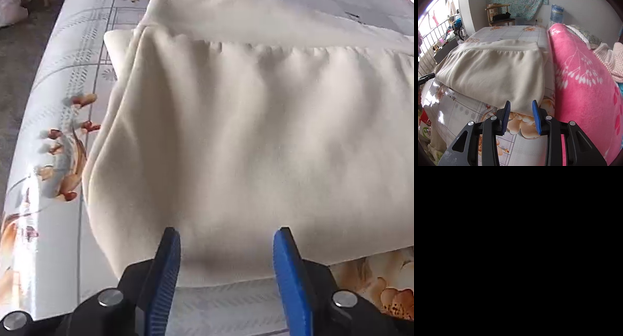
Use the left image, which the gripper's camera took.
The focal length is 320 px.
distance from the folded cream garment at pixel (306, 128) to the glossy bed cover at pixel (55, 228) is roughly 15.6 cm
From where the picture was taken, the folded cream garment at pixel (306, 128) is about 19.2 cm away.
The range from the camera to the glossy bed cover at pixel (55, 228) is 15.3 cm.
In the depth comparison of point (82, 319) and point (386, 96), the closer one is point (82, 319).
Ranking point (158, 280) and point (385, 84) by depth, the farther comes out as point (385, 84).
